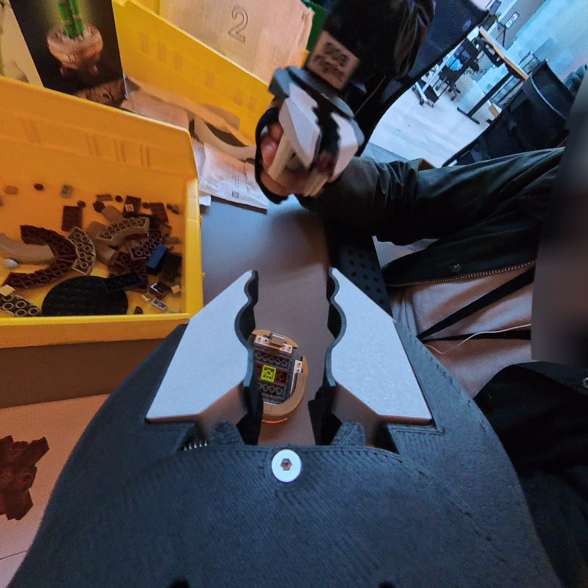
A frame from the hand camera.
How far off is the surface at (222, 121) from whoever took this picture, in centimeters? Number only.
41.2
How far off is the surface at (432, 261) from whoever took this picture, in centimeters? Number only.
42.1
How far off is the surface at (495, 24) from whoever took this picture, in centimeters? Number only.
398.4
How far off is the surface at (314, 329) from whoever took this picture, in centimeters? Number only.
35.0
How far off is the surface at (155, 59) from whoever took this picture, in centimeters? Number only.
36.6
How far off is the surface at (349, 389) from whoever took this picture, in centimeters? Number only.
6.9
